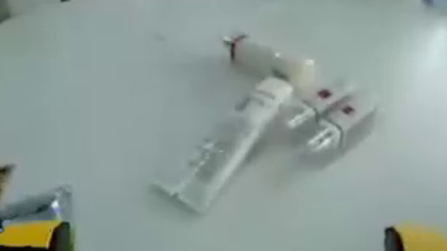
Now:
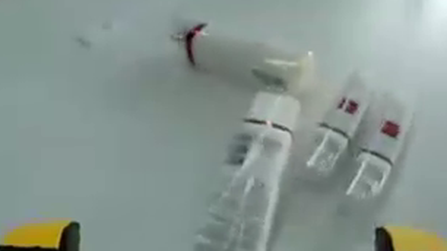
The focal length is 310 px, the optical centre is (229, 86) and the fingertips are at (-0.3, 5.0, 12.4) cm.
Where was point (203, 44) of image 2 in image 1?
[242, 47]
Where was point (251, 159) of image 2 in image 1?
[247, 108]
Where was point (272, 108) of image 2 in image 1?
[271, 85]
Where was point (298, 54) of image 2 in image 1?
[301, 59]
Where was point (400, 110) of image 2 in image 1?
[363, 101]
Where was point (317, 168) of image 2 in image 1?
[289, 122]
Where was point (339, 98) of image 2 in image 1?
[321, 89]
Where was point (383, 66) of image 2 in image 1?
[373, 82]
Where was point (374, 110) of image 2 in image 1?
[344, 99]
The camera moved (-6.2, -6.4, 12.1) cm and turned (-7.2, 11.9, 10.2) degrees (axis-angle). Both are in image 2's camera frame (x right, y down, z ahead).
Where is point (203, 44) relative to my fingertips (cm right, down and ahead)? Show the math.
Match in image 1: (242, 47)
Lens distortion: small
Corrected for the turn = (242, 47) rotated by (7.2, -11.9, -10.2) degrees = (166, 10)
Parallax in x = 166 - 203 = -37 px
Pixels from centre = 166 - 229 = -63 px
Depth = (focal length · move right - pixels from centre · move ahead) / parallax = (310 · (-6.2) - (-63) · 12.1) / (-37) = (-1922 - (-762.3)) / (-37) = -1159.7 / (-37) = 31.3 cm
Right of the camera = (x - centre x) · depth / focal length = (203 - 229) · 31.3 / 310 = -2.6 cm
Down from the camera = (y - centre y) · depth / focal length = (44 - 86) · 31.3 / 310 = -4.2 cm
Offset = (right, down, depth) - fingertips = (-2.6, -4.2, 31.3) - (-0.3, 5.0, 12.4) = (-2.3, -9.2, 18.9) cm
Would closing now pinch that exact spot? no
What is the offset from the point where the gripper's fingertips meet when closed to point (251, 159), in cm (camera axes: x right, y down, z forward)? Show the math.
Match in image 1: (247, 108)
Lens distortion: small
Corrected for the turn = (247, 108) rotated by (7.2, -11.9, -10.2) degrees = (183, 71)
Parallax in y = 71 - 159 = -88 px
Pixels from centre = 71 - 86 = -15 px
Depth = (focal length · move down - pixels from centre · move ahead) / parallax = (310 · (-6.4) - (-15) · 12.1) / (-88) = (-1984 - (-181.5)) / (-88) = -1802.5 / (-88) = 20.5 cm
Right of the camera ≈ 1.5 cm
Down from the camera ≈ 5.0 cm
Offset = (right, down, depth) - fingertips = (1.5, 5.0, 20.5) - (-0.3, 5.0, 12.4) = (1.8, 0.0, 8.1) cm
Would closing now pinch that exact spot? no
